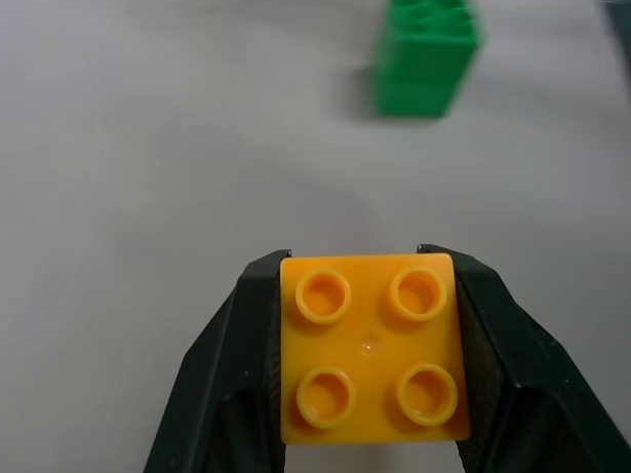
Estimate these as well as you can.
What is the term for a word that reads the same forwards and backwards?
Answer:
A palindrome
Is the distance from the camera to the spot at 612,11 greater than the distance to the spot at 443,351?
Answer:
Yes
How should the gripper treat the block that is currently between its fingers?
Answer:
It should maintain a steady grip on the opposite sides of the block and keep it level until it is set down.
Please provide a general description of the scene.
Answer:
A dark two-fingered gripper holds a yellow-orange toy building block above a pale grey surface. A green block stands out of focus farther away, and part of a dark object is visible at the upper right corner.
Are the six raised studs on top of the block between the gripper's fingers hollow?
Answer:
The block has four raised studs rather than six, and they are hollow.
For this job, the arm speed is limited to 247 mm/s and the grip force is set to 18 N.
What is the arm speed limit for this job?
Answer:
247 mm/s
